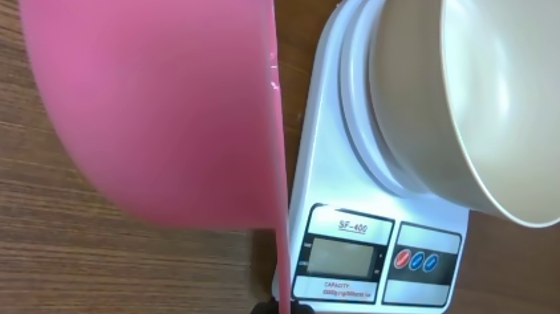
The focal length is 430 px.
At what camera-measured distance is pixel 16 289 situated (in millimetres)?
180

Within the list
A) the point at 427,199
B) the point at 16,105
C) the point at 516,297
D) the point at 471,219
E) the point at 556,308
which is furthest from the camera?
the point at 556,308

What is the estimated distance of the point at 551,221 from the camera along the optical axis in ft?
0.714

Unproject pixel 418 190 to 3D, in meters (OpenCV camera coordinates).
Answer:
(0.083, 0.020, 0.257)

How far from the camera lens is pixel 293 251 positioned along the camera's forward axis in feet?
0.766

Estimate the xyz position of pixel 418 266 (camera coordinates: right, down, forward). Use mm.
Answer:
(94, 75, 287)

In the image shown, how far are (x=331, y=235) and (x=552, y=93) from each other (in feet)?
0.567

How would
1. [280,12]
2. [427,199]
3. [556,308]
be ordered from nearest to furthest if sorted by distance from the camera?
[280,12] < [427,199] < [556,308]

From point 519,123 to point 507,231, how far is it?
0.135 metres

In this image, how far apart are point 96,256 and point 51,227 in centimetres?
2.4

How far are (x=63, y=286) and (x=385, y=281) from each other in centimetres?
18.5

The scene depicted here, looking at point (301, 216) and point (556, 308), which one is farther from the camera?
point (556, 308)

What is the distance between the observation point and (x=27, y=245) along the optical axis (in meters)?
0.184

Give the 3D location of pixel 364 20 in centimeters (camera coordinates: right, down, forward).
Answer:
(4.7, -7.6, 24.2)

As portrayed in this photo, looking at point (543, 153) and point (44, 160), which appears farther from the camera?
point (543, 153)

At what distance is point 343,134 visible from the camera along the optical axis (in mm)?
250

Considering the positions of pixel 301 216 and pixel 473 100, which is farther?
pixel 473 100

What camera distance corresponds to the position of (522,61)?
28.5 cm

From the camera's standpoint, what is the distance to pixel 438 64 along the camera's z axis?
176mm

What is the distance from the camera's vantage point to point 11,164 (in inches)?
7.18

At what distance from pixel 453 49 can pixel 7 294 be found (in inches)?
11.23

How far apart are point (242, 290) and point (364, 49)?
15.0 centimetres

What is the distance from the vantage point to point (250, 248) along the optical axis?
24.0 centimetres
